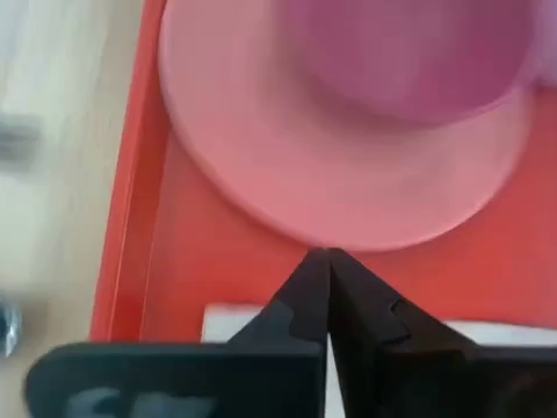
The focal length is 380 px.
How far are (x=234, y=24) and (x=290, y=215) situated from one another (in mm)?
130

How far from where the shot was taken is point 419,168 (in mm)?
250

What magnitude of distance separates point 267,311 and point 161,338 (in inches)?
6.44

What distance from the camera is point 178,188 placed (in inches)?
8.84

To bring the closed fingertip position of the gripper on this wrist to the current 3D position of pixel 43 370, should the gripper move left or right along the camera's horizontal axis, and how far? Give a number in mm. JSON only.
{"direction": "left", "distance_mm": 35}

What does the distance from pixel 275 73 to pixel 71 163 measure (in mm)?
135

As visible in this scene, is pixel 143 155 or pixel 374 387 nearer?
pixel 374 387

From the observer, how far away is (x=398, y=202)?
0.795 feet

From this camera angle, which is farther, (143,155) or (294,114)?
(294,114)

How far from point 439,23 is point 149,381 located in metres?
0.268

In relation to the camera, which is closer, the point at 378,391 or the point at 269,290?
the point at 378,391

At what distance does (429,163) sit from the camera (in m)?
0.252

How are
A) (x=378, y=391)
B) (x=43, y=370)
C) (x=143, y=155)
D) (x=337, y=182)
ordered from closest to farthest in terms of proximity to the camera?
(x=43, y=370) < (x=378, y=391) < (x=143, y=155) < (x=337, y=182)

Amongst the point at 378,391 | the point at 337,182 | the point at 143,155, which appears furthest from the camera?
the point at 337,182

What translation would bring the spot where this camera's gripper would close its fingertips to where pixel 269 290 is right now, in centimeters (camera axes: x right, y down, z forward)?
(-1.8, 3.0, 11.6)

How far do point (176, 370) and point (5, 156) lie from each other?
23.4 centimetres

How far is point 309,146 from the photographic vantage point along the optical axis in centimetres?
24.2

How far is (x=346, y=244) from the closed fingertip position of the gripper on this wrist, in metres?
0.116

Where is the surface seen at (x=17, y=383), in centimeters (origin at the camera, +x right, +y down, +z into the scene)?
(-13.4, 9.0, 19.6)

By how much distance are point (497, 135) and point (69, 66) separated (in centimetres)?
28.1

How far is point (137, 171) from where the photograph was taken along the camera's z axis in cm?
20.7

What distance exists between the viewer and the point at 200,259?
220 millimetres

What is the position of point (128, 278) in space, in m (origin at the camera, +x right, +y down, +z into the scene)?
(-0.079, 0.036, 0.200)

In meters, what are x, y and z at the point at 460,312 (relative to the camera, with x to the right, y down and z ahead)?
(0.120, 0.069, 0.245)

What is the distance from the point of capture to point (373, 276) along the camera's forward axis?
0.276 feet

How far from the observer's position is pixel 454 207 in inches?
9.50

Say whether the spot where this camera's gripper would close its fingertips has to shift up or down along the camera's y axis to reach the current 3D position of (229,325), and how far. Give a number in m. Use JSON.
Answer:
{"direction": "down", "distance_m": 0.047}
